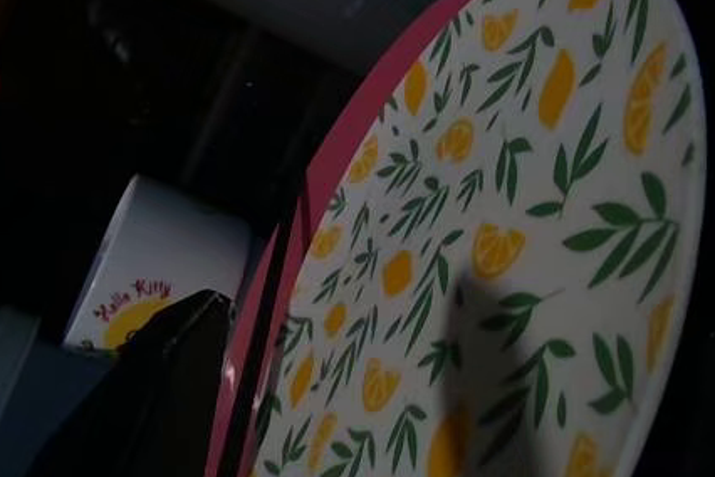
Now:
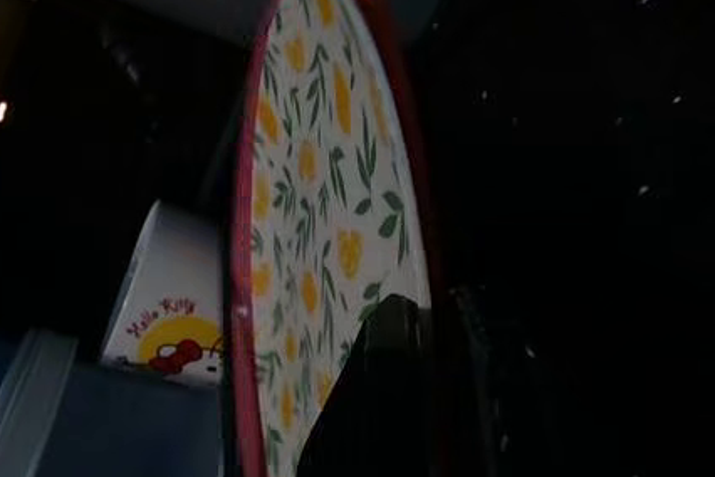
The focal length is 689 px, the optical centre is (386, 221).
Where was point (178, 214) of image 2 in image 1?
[157, 188]
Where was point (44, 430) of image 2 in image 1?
out of view
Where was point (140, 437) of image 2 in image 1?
hidden
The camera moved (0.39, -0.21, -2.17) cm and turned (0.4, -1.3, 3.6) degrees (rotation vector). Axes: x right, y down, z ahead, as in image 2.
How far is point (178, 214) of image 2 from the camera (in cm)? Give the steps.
In image 1: (157, 188)
Lens distortion: small
Corrected for the turn = (157, 188) rotated by (-0.4, 1.3, -3.6) degrees = (173, 207)
Parallax in y = 207 - 214 = -7 px, too small to triangulate
Depth by eye ≈ 34.9 cm
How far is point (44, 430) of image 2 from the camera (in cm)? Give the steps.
In image 1: out of view, so can't triangulate
Depth by eye ≈ 29.1 cm
